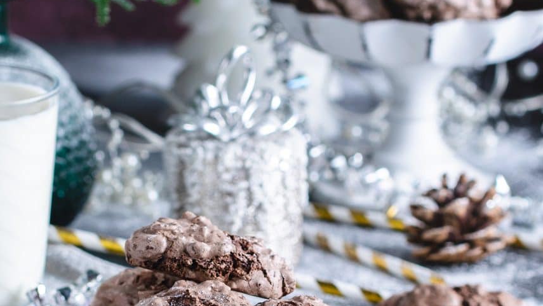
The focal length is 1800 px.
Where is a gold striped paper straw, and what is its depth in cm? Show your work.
Pixel: (303, 278)
Endpoints: (49, 232), (386, 295)
Apparent size = √((386 - 49)² + (295 - 232)²) = 343 px
Physical size ≈ 16.5 cm
Distance = focal length · physical size / apparent size = 1800 · 16.5 / 343 = 86.6 cm
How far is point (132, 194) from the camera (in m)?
0.974
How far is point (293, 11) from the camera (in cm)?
94.6
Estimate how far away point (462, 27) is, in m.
0.923
